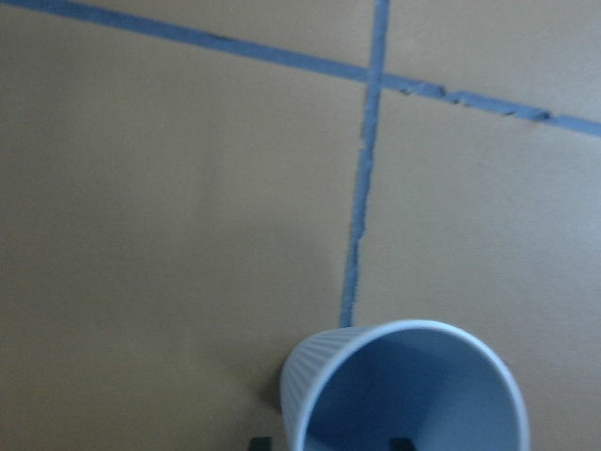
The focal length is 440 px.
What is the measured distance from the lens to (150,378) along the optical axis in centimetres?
22.7

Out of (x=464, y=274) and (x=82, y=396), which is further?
(x=464, y=274)

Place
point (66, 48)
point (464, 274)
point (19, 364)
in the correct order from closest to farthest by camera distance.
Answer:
point (19, 364)
point (66, 48)
point (464, 274)

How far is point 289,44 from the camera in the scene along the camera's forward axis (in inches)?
10.43

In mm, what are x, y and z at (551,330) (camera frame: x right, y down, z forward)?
(161, 66, 280)

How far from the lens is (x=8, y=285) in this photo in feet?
0.715

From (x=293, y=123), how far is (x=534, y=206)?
16.9 cm

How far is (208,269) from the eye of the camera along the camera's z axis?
0.785 ft

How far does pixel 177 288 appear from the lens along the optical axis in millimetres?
235

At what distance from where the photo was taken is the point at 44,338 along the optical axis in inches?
8.60

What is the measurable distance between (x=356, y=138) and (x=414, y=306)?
0.353 ft

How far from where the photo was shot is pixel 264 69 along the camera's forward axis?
260 mm

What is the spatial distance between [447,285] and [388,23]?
170 millimetres

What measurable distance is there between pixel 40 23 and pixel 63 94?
4.1 centimetres

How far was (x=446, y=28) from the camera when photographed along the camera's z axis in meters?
0.290

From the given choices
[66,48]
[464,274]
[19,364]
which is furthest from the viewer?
[464,274]

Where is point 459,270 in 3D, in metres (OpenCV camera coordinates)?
(0.099, 0.026, 0.271)

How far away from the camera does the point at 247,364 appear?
0.780 feet

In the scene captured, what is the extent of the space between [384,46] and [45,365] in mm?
265

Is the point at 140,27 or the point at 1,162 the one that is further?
the point at 140,27

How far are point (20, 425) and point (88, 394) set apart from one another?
0.033m

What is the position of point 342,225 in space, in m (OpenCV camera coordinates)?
(0.024, -0.001, 0.259)
